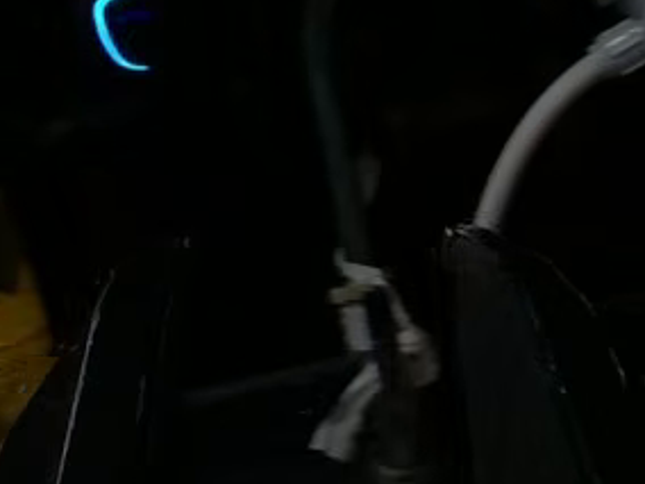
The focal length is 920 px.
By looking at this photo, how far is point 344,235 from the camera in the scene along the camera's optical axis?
0.47m

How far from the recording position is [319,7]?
43.4cm

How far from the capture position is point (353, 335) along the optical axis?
1.569 ft

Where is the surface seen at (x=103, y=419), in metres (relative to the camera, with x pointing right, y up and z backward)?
(-0.018, -0.014, -0.075)

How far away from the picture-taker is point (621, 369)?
3.24 inches

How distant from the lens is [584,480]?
7.2 centimetres

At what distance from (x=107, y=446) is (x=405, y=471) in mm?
440

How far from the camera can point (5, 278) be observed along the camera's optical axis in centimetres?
46.7

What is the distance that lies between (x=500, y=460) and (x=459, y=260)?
2.7 cm

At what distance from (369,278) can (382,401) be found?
0.06 metres

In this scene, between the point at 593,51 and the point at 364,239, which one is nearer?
the point at 593,51

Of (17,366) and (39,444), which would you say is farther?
(17,366)

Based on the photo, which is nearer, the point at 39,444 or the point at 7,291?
the point at 39,444

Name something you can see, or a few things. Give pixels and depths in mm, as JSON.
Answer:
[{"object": "faucet", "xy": [364, 278], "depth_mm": 469}]

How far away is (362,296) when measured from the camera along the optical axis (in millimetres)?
471

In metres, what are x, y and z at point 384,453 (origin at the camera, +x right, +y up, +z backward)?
(0.031, -0.106, -0.491)

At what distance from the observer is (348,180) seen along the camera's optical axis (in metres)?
0.46

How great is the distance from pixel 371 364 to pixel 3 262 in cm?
19.2
